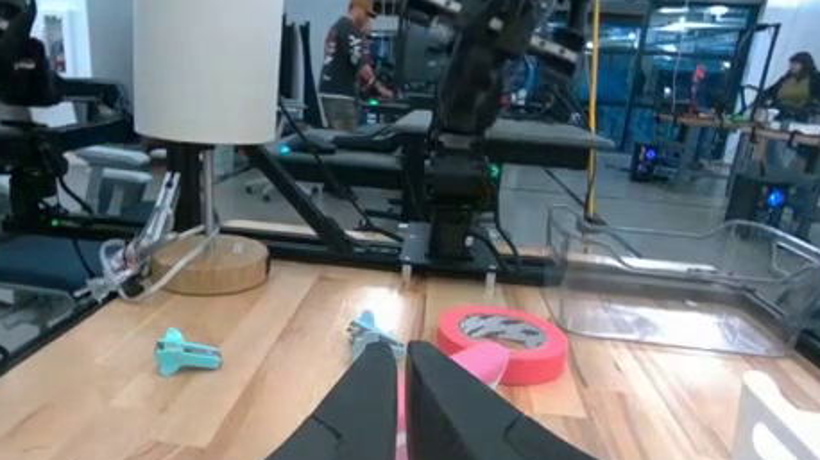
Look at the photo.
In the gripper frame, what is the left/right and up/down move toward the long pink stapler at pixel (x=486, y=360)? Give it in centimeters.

10.0 to the right; 17.9 down

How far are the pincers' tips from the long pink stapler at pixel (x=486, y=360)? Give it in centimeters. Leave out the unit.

37.7

